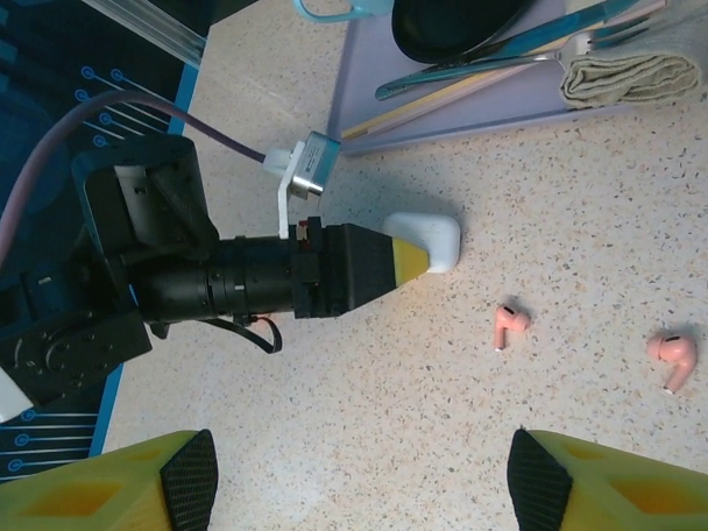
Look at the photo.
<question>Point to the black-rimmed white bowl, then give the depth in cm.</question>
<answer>black-rimmed white bowl not found</answer>
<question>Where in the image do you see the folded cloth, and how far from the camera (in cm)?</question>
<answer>[632, 75], 25.7 cm</answer>
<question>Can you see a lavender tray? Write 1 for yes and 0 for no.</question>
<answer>1</answer>
